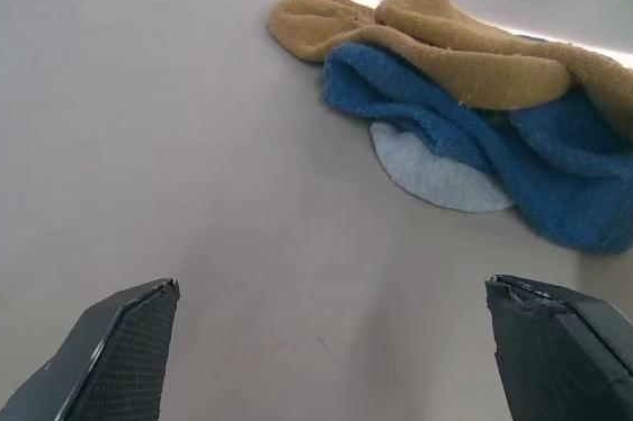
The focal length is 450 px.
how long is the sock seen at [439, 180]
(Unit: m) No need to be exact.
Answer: 0.07 m
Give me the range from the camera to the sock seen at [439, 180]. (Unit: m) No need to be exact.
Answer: 0.21 m
